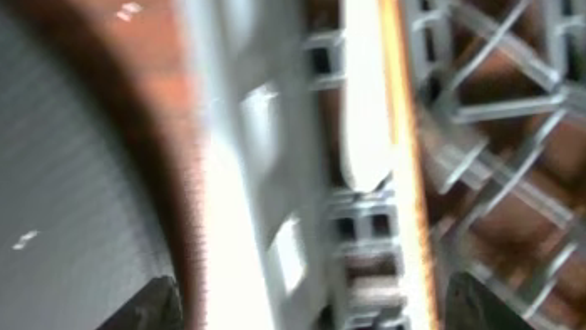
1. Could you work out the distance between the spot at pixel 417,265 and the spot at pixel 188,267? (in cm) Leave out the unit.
10.3
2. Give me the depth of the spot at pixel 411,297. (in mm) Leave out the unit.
221
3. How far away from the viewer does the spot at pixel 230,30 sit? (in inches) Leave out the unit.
5.3
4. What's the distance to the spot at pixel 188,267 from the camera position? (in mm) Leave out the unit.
251
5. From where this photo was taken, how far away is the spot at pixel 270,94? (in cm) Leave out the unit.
15.8
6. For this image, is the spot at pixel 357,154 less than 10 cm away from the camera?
No
